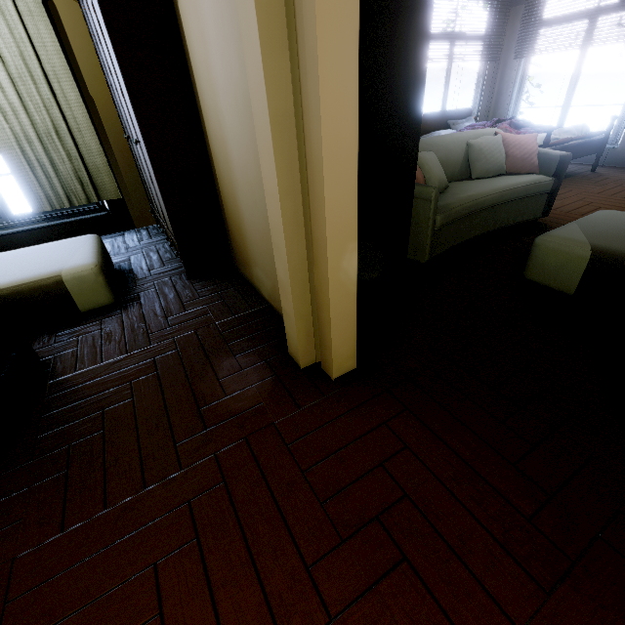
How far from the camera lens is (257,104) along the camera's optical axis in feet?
3.73

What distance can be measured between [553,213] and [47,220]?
5.90 meters

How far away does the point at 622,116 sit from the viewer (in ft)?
15.8

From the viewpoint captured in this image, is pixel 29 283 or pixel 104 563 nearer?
pixel 104 563

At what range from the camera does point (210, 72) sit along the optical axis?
5.99 feet

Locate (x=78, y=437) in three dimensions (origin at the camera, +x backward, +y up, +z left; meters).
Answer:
(-1.49, -0.59, 1.12)

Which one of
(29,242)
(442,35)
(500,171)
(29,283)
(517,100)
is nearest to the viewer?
(29,283)

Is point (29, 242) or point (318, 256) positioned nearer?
point (318, 256)

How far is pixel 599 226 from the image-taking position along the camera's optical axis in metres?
2.18

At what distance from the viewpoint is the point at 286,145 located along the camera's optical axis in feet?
3.83

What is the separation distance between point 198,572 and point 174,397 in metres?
0.83

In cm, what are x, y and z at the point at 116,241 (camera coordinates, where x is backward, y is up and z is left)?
(-384, 87, 240)

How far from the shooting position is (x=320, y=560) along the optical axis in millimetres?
1022

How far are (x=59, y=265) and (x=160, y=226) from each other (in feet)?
4.47

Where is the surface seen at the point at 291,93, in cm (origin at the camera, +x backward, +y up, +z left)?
(-110, 77, 7)

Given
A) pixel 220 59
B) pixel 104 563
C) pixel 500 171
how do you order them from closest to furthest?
pixel 104 563 < pixel 220 59 < pixel 500 171

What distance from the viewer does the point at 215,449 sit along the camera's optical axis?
54.5 inches

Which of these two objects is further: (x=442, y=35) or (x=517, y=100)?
(x=517, y=100)

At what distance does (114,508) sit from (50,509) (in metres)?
0.26

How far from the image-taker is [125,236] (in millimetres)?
3971

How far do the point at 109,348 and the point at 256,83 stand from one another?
1814 millimetres

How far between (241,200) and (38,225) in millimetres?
3172

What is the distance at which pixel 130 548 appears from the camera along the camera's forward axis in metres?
1.09
